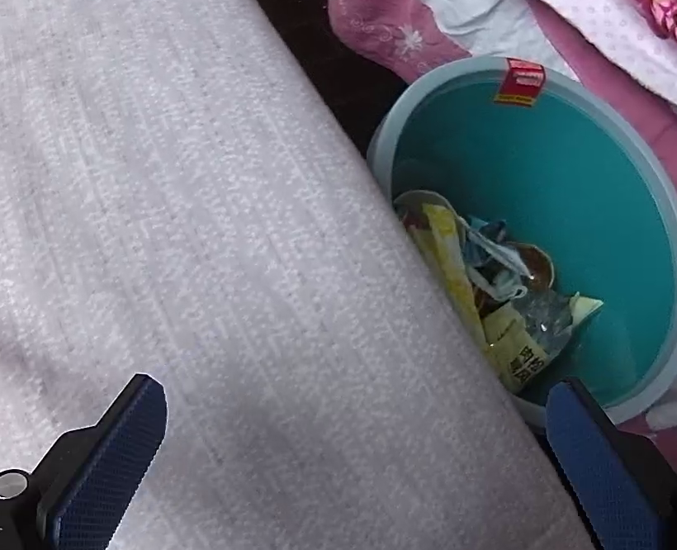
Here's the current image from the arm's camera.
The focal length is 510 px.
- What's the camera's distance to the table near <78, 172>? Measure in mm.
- 157 millimetres.
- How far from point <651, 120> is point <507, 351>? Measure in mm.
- 220 millimetres.
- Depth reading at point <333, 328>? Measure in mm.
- 159 millimetres.
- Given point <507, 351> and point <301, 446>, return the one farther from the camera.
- Point <507, 351>.
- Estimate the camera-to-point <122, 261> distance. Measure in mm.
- 151 millimetres.
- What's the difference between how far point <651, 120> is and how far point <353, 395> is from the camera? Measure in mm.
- 179 millimetres.
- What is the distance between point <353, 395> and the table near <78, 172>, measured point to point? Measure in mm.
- 119 millimetres.
